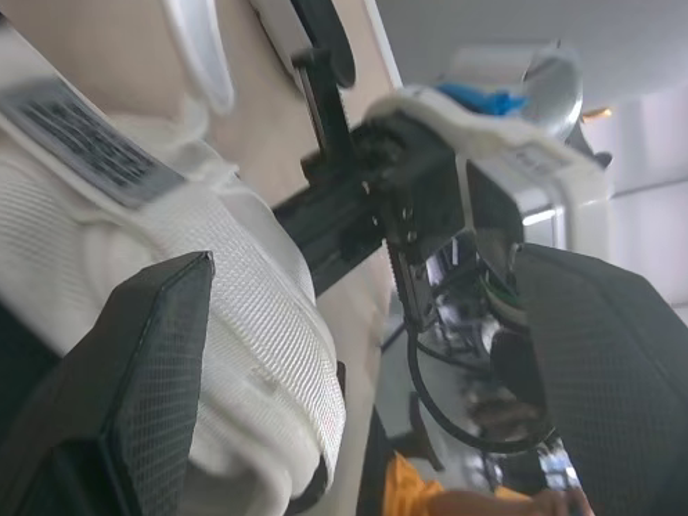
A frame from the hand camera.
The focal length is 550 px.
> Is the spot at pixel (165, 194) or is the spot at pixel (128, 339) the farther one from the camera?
spot at pixel (165, 194)
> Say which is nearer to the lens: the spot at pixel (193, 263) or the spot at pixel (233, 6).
spot at pixel (193, 263)
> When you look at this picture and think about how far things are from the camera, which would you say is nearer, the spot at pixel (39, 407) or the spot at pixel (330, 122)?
spot at pixel (39, 407)
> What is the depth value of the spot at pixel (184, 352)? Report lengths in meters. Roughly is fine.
0.08
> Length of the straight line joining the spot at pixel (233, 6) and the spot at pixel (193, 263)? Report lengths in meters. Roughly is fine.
0.29
